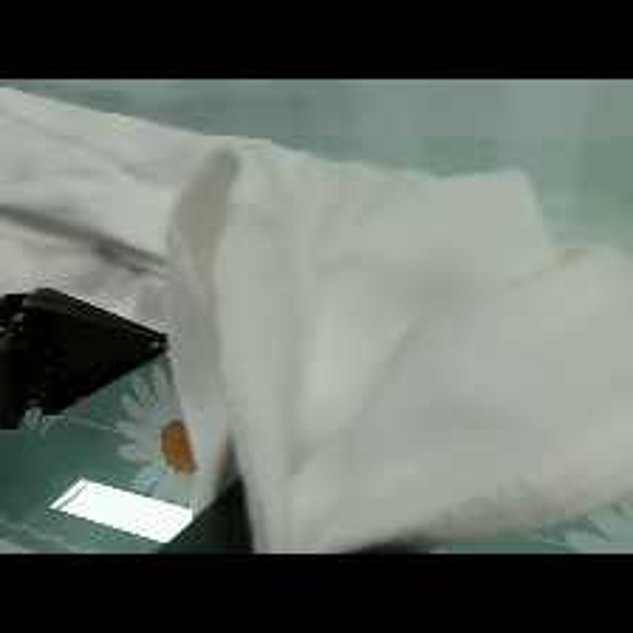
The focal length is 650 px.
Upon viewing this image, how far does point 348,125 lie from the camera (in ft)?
1.176

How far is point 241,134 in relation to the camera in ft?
1.279

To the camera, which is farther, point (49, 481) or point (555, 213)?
point (49, 481)

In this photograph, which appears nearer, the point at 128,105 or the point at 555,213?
the point at 555,213

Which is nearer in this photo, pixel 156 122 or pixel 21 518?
pixel 156 122

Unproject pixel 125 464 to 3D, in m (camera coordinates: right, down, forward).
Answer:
(-0.116, 0.088, 0.508)

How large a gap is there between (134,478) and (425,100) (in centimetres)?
34.2

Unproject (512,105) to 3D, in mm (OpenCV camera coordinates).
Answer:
(116, -121, 318)

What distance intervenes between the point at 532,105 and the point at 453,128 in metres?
0.038

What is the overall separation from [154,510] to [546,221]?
348 millimetres

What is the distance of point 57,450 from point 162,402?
123 mm

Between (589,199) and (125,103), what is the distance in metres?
0.285

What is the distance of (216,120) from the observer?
39.5cm

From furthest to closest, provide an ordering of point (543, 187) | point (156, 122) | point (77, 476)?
point (77, 476) → point (156, 122) → point (543, 187)

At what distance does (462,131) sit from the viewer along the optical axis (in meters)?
0.331

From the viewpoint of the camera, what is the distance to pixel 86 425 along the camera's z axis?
51.7 centimetres

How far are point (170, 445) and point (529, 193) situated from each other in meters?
0.298

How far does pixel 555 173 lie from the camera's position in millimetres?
315

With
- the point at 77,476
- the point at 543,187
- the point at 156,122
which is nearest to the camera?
the point at 543,187

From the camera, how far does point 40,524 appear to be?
569mm

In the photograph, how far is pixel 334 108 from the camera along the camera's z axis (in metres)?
0.360

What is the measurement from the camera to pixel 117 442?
0.506 metres

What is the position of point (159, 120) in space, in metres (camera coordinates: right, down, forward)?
(-0.073, -0.149, 0.414)
